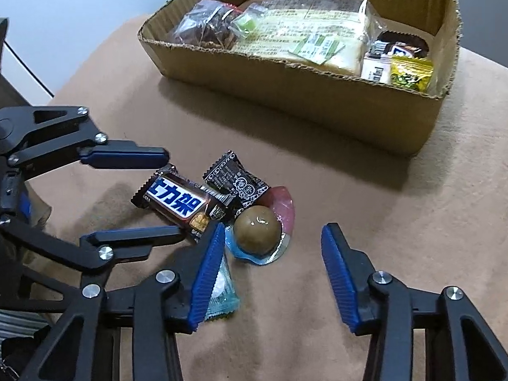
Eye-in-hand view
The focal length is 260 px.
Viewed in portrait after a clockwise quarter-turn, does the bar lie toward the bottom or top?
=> top
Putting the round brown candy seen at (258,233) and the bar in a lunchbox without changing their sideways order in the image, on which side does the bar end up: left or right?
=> left
